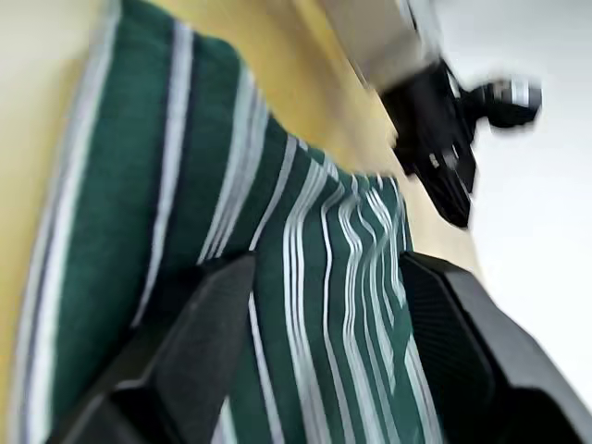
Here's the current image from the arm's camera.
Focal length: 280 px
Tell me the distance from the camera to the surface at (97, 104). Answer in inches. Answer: 3.3 inches.
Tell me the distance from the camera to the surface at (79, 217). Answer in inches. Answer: 3.0 inches.
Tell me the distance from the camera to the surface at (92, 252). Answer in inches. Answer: 3.1 inches.
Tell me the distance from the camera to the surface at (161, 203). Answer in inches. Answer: 3.5 inches.
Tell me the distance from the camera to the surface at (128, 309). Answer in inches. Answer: 3.1 inches.
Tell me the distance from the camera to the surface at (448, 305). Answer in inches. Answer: 2.6 inches.
